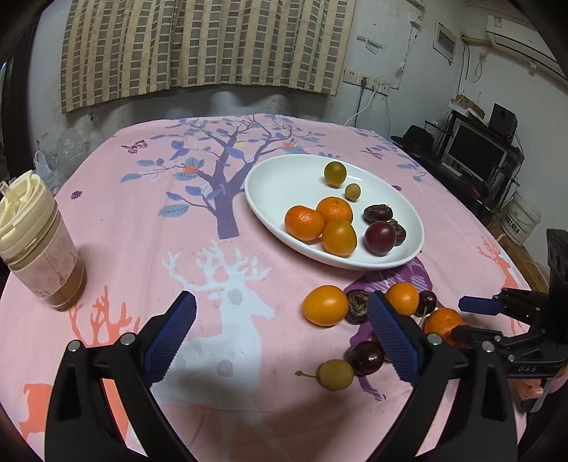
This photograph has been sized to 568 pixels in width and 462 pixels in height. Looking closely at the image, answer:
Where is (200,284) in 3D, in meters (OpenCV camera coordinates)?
(-0.075, 0.047, 0.190)

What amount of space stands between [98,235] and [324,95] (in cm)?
118.7

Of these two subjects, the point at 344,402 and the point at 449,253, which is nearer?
the point at 344,402

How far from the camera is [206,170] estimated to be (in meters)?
0.341

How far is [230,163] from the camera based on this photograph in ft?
1.209

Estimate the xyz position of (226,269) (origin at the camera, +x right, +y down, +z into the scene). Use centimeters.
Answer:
(-5.4, 3.5, 20.7)

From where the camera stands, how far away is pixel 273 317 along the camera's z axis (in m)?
0.179

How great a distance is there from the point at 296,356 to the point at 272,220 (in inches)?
6.19

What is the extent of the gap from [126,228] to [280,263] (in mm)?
193

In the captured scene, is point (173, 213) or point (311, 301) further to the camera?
point (173, 213)

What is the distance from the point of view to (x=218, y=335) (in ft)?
0.518

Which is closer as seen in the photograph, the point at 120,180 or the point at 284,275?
the point at 284,275

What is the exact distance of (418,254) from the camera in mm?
264

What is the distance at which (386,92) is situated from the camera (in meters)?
1.028

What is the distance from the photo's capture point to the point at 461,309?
17.0cm

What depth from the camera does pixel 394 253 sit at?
0.807 ft

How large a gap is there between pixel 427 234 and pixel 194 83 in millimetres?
936
